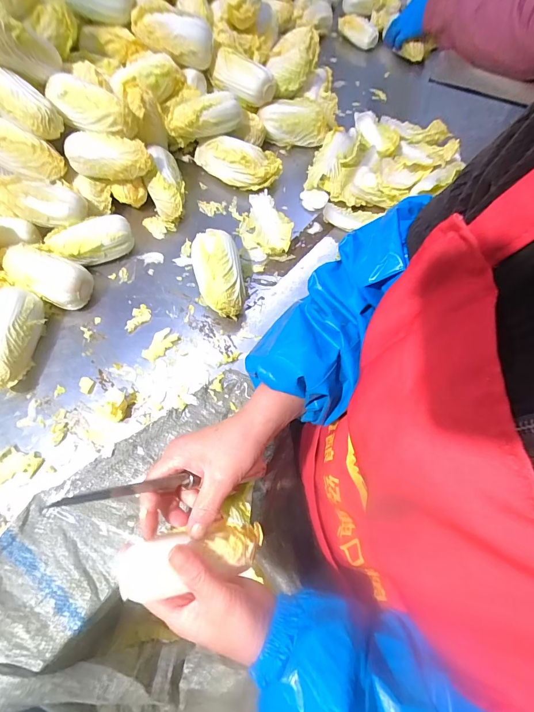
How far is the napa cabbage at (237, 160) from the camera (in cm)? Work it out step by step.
Endpoints: (196, 147), (277, 178)
Physical size ≈ 16.5 cm
Size in pixels = sqrt((277 - 196)^2 + (178 - 147)^2) = 87 px
Focal length ≈ 360 px
Depth = focal length * physical size / size in pixels = 360 * 16.5 / 87 = 68.3 cm
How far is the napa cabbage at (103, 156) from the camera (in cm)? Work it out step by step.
Endpoints: (64, 150), (153, 164)
Physical size ≈ 14.8 cm
Size in pixels = sqrt((153 - 64)^2 + (164 - 150)^2) = 90 px
Depth = focal length * physical size / size in pixels = 360 * 14.8 / 90 = 59.2 cm
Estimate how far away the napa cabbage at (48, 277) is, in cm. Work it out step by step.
Endpoints: (4, 254), (91, 297)
Physical size ≈ 15.4 cm
Size in pixels = sqrt((91 - 4)^2 + (297 - 254)^2) = 97 px
Depth = focal length * physical size / size in pixels = 360 * 15.4 / 97 = 57.2 cm
